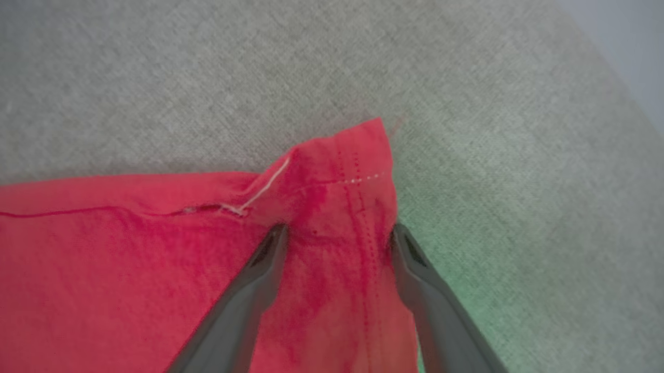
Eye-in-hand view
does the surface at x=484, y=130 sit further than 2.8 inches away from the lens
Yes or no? Yes
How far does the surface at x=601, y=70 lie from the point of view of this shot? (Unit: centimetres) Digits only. 11.6
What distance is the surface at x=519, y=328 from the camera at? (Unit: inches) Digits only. 4.4
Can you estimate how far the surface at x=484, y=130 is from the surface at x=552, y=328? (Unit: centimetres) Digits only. 9.5
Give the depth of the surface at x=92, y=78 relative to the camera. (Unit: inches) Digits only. 4.1
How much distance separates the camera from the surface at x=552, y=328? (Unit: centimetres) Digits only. 11.2
